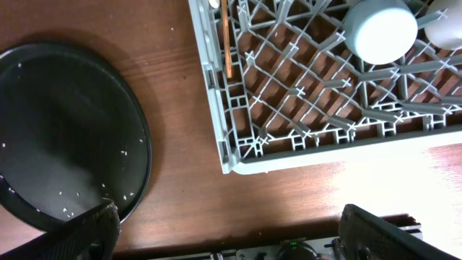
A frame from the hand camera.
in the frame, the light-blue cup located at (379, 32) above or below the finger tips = above
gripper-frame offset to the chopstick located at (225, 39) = left by 0.3 in, up by 1.9 in, forward by 11.5 in
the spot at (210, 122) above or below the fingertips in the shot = above
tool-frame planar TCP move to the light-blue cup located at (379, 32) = right by 6.2 in, up by 2.4 in
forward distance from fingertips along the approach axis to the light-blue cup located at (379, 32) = 7.7 in
